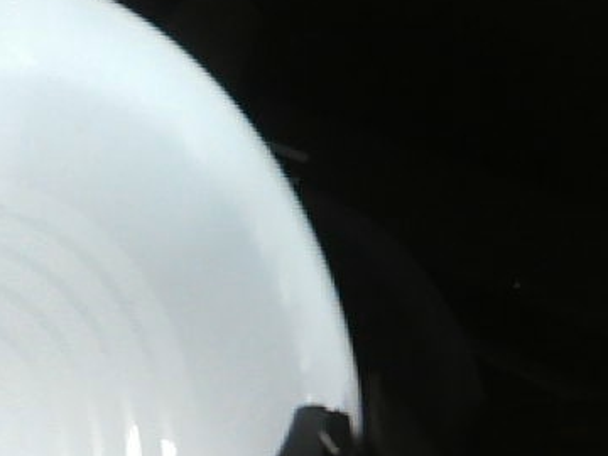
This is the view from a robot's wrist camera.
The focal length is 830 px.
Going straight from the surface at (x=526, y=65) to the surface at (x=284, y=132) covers 58 mm.
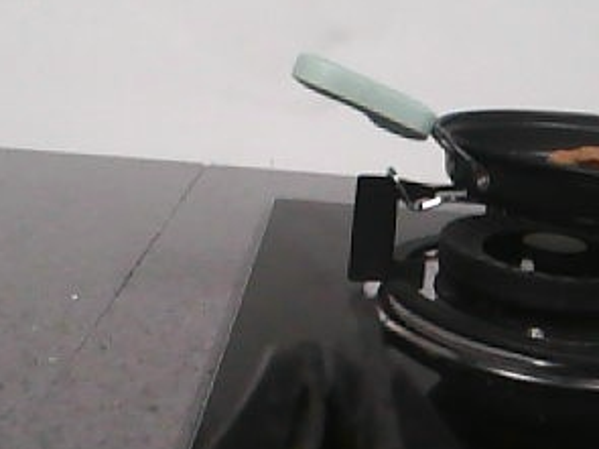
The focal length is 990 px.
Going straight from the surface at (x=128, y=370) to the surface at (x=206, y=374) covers 31 mm.
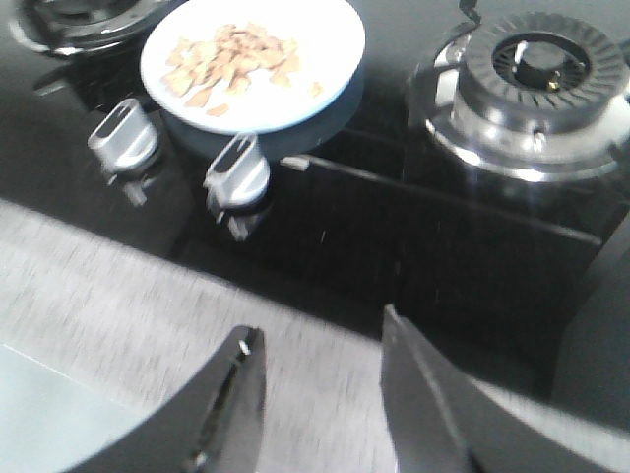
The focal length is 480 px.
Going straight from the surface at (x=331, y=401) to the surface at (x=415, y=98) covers 240 mm.
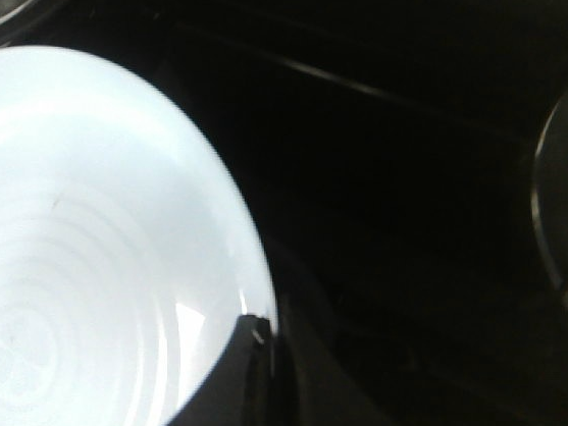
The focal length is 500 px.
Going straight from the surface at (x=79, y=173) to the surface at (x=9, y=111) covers 26 mm.
